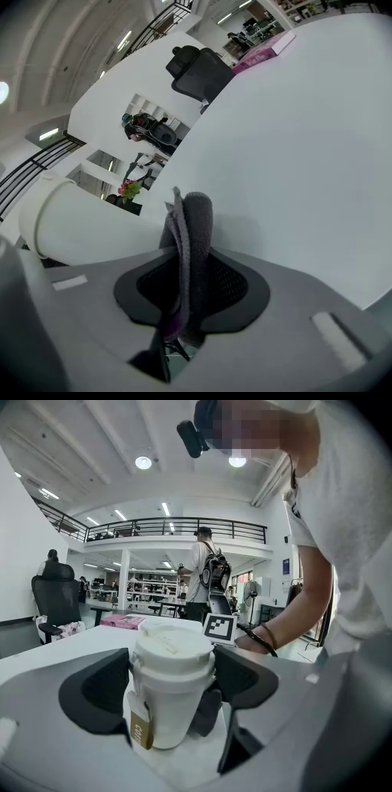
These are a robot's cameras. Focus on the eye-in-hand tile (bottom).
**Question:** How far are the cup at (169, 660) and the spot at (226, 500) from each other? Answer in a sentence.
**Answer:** The vector from the cup at (169, 660) to the spot at (226, 500) has a length of 5.44 m.

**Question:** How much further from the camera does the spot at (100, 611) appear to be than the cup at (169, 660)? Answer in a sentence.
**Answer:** The front-to-back separation from the cup at (169, 660) back to the spot at (100, 611) is 0.84 m.

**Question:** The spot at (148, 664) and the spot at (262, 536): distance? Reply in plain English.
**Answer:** Straight-line distance, the spot at (148, 664) to the spot at (262, 536): 5.23 m.

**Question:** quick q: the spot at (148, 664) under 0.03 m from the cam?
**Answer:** no

